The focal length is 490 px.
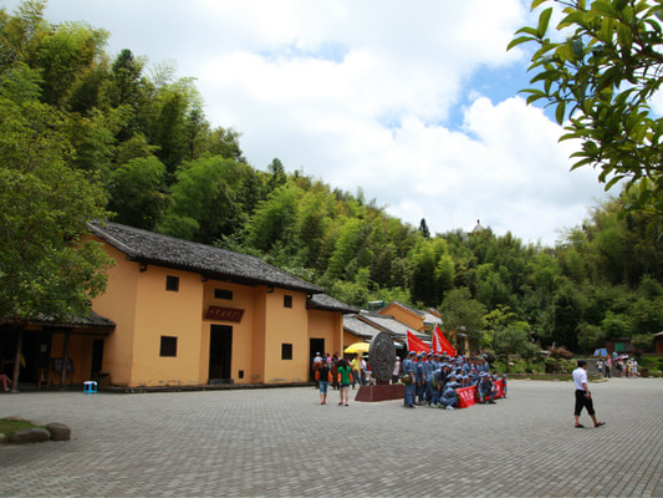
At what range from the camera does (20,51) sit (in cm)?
2380

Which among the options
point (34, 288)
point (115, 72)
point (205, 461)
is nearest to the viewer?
point (205, 461)

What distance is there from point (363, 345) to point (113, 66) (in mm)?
23670

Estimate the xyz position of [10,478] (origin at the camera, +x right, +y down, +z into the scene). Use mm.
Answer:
(-3533, 2528, 5424)

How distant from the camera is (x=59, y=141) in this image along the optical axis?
9.21 meters

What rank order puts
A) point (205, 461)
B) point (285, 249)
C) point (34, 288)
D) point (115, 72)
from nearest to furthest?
point (205, 461) → point (34, 288) → point (115, 72) → point (285, 249)

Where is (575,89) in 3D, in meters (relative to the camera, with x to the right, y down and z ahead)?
(1.79, -1.17, 3.57)

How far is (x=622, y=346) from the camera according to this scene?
4448 cm

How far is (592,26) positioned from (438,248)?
161 ft

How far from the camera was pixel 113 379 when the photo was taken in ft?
57.6

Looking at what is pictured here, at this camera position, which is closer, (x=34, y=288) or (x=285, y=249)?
(x=34, y=288)

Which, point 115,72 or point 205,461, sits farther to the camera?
point 115,72

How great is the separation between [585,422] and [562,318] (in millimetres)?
40695

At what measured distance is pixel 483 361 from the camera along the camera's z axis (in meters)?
17.2

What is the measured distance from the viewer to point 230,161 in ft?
96.8

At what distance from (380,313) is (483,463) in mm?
36738

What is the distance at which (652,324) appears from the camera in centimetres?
4457

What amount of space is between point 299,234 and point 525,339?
19.9 metres

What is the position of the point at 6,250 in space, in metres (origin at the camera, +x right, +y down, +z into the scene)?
(-5.13, 0.03, 7.79)

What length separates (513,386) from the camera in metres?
25.3

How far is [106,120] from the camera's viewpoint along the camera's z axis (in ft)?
78.4

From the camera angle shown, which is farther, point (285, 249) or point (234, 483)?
point (285, 249)

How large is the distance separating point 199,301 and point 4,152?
11995 mm
